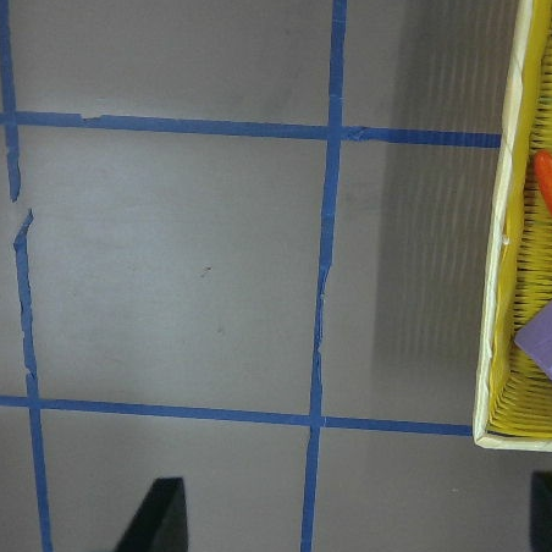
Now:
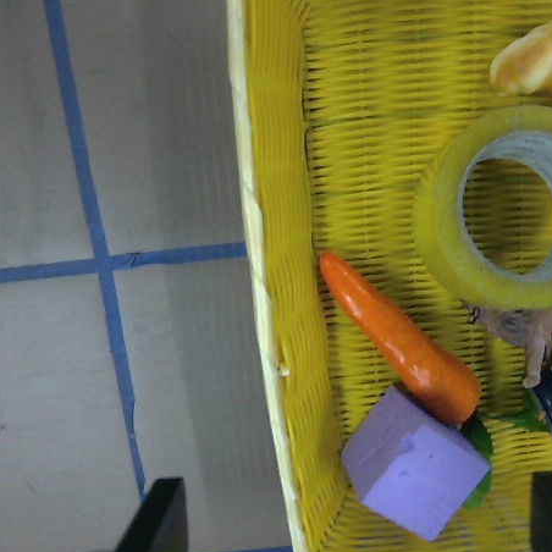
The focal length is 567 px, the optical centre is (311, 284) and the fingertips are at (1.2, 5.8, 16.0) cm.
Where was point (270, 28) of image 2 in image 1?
out of view
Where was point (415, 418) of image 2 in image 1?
out of view
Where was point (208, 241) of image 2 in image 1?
[431, 127]
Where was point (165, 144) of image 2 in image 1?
[415, 31]
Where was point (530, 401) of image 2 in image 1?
out of view
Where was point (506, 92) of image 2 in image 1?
out of view
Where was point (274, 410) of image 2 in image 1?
[493, 272]
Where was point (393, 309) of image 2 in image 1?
out of view
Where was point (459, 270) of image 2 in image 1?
out of view
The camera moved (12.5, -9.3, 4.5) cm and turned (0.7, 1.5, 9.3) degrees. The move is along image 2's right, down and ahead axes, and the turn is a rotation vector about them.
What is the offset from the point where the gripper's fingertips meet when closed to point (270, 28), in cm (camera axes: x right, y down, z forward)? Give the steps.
Match in image 1: out of view, so can't triangulate
Depth ≈ 30.1 cm
Right of the camera = (x − centre x) × depth / focal length = (270 − 311) × 30.1 / 567 = -2.2 cm
Down from the camera = (y − centre y) × depth / focal length = (28 − 284) × 30.1 / 567 = -13.6 cm
From the fingertips = (right, down, depth) − fingertips = (-2.2, -13.6, 30.1) − (1.2, 5.8, 16.0) = (-3.4, -19.4, 14.1) cm
Between the fingers? no
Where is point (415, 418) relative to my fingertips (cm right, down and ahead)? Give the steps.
Match in image 1: out of view, so can't triangulate
Depth ≈ 33.8 cm
Right of the camera = (x − centre x) × depth / focal length = (415 − 311) × 33.8 / 567 = 6.2 cm
Down from the camera = (y − centre y) × depth / focal length = (418 − 284) × 33.8 / 567 = 8.0 cm
From the fingertips = (right, down, depth) − fingertips = (6.2, 8.0, 33.8) − (1.2, 5.8, 16.0) = (5.0, 2.2, 17.8) cm
Between the fingers? no
